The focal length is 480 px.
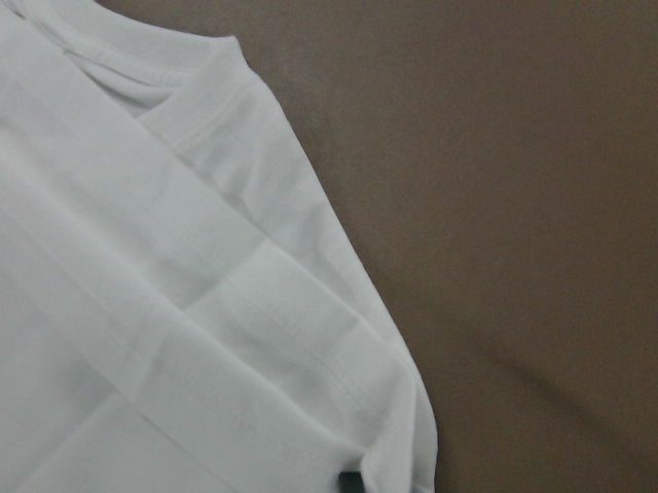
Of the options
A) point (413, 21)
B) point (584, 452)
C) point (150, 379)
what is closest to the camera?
point (584, 452)

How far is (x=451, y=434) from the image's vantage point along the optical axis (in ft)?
0.51

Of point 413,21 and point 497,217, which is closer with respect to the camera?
point 497,217

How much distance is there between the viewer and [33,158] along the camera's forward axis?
0.20 meters

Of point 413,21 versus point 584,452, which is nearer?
point 584,452

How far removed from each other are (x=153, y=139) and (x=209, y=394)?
0.341ft

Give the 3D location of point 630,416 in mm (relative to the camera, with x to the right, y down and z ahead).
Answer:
(94, 54, 148)

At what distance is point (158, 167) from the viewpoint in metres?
0.19

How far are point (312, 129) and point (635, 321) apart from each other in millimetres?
134

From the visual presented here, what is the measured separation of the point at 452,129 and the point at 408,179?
0.087 ft

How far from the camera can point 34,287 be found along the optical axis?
0.18 m

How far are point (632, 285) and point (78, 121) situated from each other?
224 millimetres

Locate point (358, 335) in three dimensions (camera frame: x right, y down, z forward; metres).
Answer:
(0.010, 0.031, 0.165)

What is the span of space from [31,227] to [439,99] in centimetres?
17.2

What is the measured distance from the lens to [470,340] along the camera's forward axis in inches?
6.35

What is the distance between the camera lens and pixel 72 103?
207 mm

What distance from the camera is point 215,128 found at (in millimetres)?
192

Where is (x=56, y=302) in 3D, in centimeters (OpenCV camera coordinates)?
(-10.5, 2.2, 18.2)

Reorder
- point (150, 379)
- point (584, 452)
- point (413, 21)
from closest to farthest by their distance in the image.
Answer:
point (584, 452)
point (150, 379)
point (413, 21)

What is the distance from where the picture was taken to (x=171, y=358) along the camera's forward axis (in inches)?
6.78

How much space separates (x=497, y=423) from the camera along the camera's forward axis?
0.15 meters

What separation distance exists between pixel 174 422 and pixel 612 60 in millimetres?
212
